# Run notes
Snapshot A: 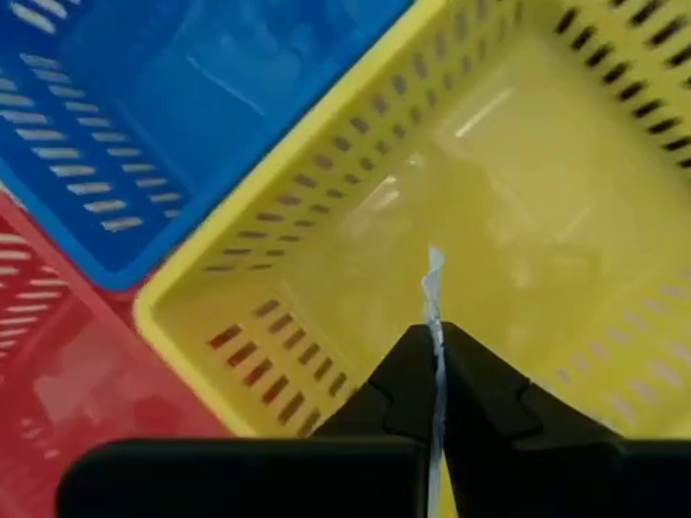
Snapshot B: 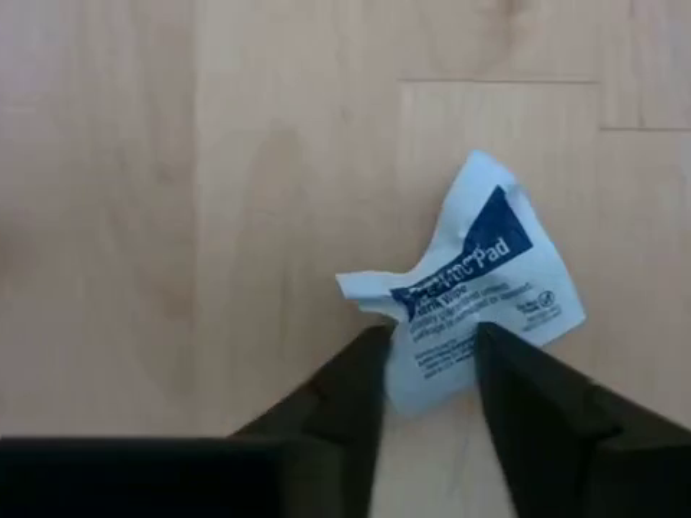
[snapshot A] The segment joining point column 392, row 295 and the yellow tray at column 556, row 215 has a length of 6.1 centimeters.
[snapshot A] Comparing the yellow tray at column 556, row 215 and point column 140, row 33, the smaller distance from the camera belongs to the yellow tray at column 556, row 215.
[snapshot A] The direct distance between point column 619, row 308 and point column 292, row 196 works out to 11.0 centimeters.
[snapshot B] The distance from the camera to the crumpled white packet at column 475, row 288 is 9.3 centimeters.
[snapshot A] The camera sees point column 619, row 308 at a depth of 14.4 centimeters.
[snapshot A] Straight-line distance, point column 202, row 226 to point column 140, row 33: 10.0 centimeters.
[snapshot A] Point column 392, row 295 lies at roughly 16.2 centimeters from the camera.
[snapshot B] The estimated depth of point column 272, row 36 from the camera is 9.9 centimeters.
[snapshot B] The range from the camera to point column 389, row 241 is 9.9 centimeters.
